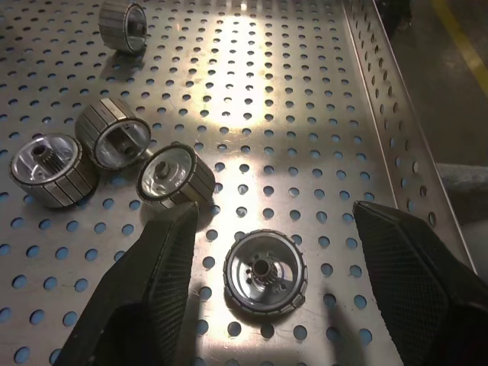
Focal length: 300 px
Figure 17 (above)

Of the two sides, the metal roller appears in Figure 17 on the left.
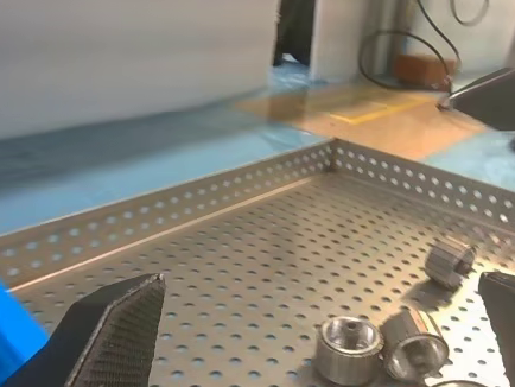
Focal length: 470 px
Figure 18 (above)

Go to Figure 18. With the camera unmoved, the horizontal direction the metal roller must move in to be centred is left.
